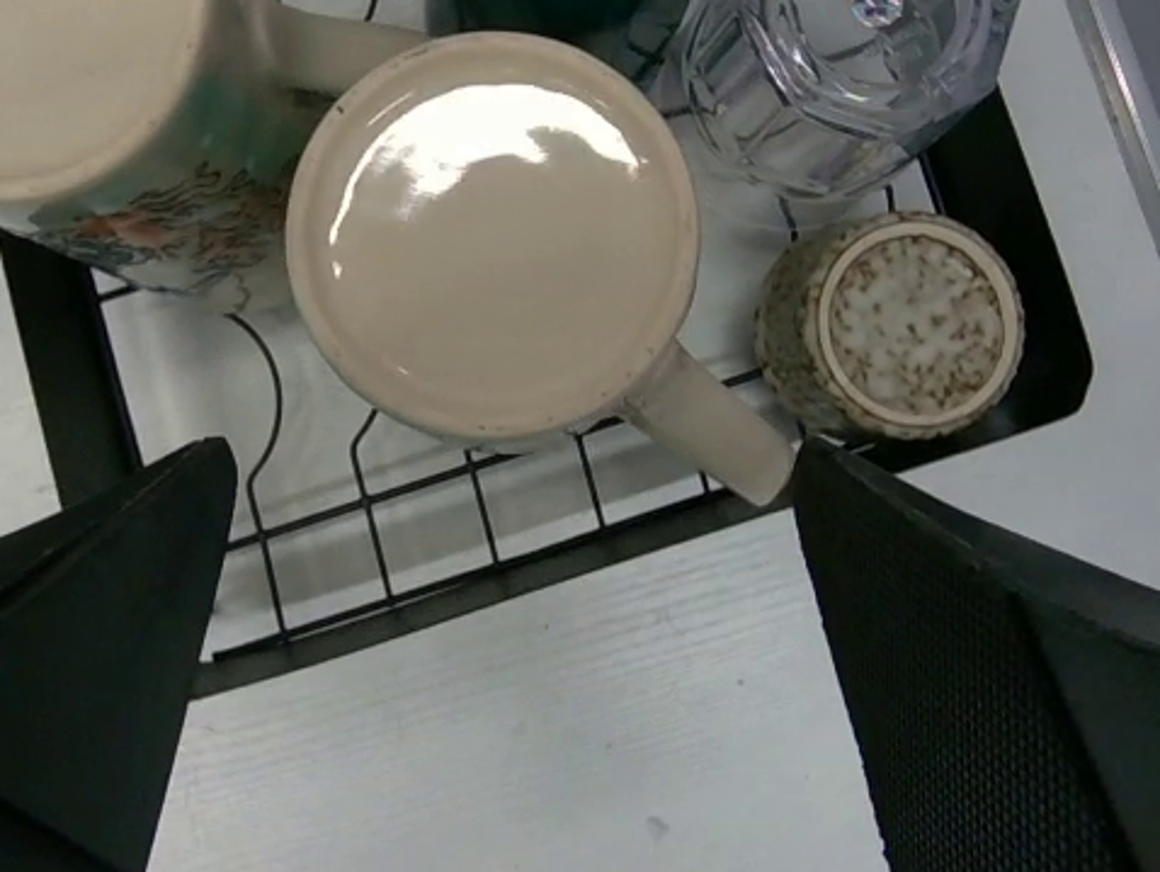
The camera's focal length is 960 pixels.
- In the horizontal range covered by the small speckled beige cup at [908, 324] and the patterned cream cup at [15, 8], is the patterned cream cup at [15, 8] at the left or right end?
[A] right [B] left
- [B]
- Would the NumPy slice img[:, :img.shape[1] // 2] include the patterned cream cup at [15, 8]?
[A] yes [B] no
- [A]
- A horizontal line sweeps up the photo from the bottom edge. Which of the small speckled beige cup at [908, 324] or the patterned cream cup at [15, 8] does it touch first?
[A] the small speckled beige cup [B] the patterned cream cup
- [A]
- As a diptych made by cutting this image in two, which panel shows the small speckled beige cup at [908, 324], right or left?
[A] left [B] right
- [B]
